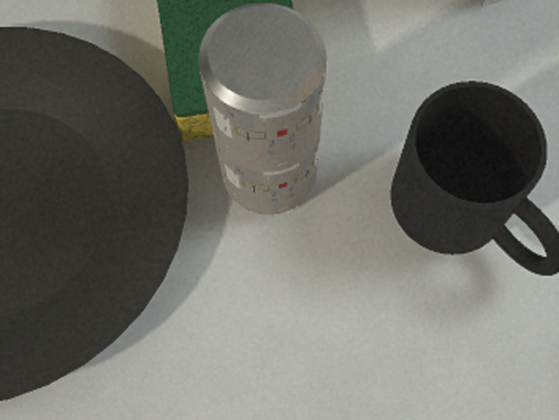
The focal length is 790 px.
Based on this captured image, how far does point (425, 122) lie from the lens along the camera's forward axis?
403 mm

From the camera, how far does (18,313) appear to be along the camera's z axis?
0.421 meters

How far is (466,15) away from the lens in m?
0.483

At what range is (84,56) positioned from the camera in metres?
0.455

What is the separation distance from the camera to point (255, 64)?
32.1 centimetres

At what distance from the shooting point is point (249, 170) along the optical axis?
37.8cm

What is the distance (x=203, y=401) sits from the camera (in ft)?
1.342

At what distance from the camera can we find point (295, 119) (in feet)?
1.086
